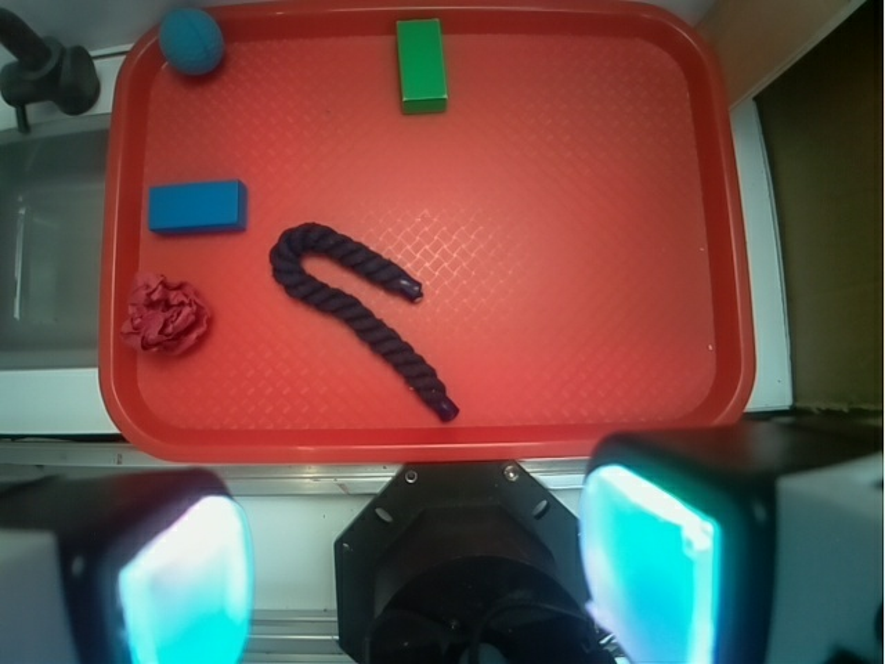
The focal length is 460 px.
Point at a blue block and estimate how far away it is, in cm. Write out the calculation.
Pixel: (198, 206)
Endpoints: (149, 210), (247, 205)
Apparent size = sqrt((247 - 149)^2 + (210 - 205)^2) = 98 px
Real size: about 6.2 cm
Distance from the camera = focal length * real size / apparent size = 460 * 6.2 / 98 = 29.1 cm
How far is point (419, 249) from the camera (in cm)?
28.8
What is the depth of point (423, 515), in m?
0.255
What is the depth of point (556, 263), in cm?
28.6
